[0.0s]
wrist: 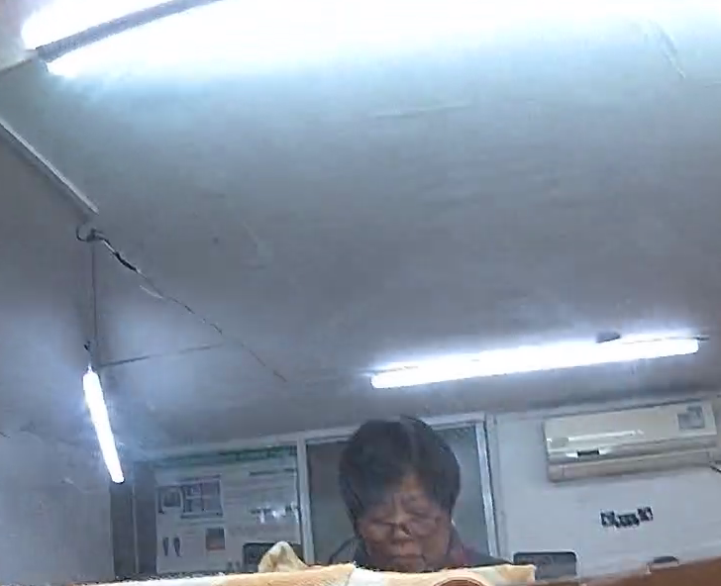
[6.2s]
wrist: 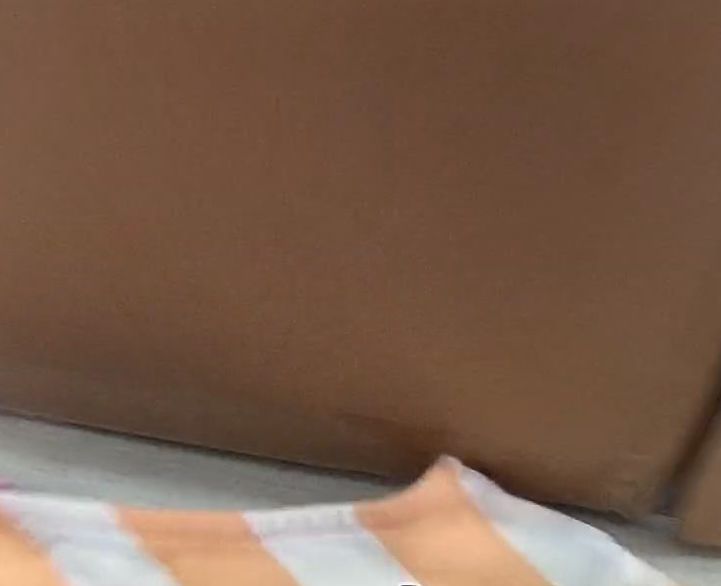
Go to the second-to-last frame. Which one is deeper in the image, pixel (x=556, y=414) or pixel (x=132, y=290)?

Pixel (x=556, y=414).

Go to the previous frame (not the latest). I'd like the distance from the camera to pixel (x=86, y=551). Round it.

Approx. 354 centimetres.

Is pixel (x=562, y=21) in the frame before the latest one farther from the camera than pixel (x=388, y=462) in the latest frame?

Yep.

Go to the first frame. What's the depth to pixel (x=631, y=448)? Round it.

Approx. 314 centimetres.

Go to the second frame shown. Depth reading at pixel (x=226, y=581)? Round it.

Approx. 16 centimetres.

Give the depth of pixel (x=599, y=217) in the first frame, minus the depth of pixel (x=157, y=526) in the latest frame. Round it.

156 centimetres.

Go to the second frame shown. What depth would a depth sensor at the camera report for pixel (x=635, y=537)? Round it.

Approx. 19 centimetres.

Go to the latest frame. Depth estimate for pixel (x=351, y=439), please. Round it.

Approx. 19 centimetres.

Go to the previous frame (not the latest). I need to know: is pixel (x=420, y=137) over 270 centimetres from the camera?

Nope.

